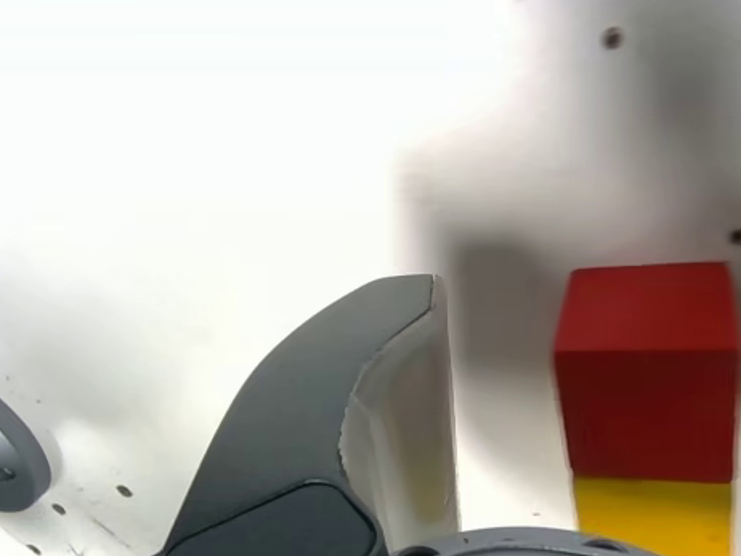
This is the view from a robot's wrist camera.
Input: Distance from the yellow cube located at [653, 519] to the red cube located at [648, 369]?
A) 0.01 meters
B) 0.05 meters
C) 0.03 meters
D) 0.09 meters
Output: B
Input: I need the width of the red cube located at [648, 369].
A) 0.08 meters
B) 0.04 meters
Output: B
